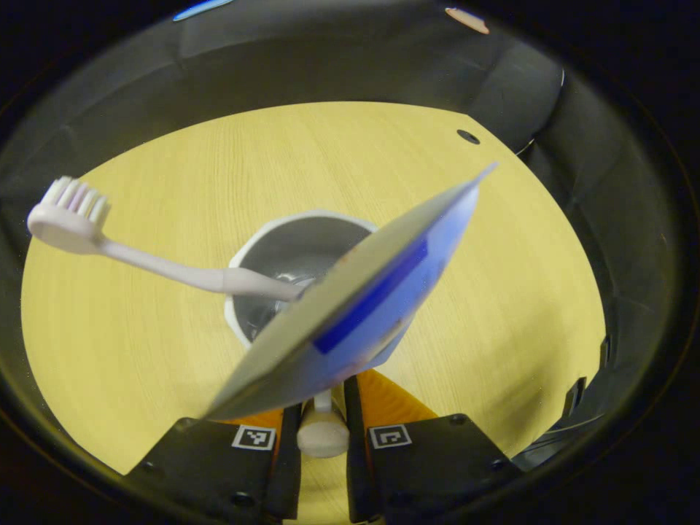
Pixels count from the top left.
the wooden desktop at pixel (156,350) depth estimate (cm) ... 14.8
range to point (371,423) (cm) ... 7.0
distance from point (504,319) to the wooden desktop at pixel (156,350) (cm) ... 36.2
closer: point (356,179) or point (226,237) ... point (226,237)
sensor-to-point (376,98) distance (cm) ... 37.0
